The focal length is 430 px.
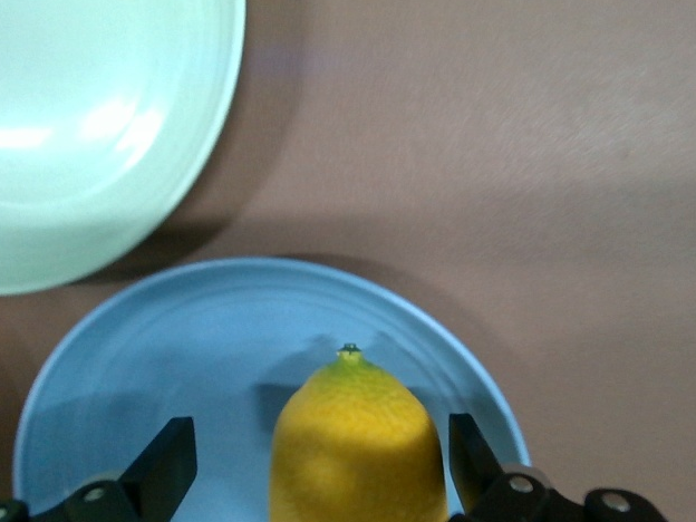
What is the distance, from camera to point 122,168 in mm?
164

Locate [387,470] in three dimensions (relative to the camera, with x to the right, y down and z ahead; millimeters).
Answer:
(11, 60, 123)

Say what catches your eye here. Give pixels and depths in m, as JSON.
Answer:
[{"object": "blue plate", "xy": [161, 363], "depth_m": 0.173}, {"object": "lemon", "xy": [356, 451], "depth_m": 0.124}]

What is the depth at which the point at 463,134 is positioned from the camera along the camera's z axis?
15.9cm

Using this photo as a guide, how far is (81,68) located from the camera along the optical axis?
0.539ft

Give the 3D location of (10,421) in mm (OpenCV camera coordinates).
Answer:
(-154, 73, 197)

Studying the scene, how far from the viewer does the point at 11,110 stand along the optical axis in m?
0.168

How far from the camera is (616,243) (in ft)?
0.525

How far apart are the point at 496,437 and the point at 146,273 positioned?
150 millimetres

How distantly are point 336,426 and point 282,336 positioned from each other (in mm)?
47

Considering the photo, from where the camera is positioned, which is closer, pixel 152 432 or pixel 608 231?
pixel 608 231

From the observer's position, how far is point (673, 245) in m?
0.158

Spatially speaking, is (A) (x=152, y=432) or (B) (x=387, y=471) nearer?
(B) (x=387, y=471)

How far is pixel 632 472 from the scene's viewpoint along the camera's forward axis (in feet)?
0.567

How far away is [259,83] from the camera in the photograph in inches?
6.38

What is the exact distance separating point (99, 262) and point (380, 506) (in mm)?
123

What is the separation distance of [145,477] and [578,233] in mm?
163
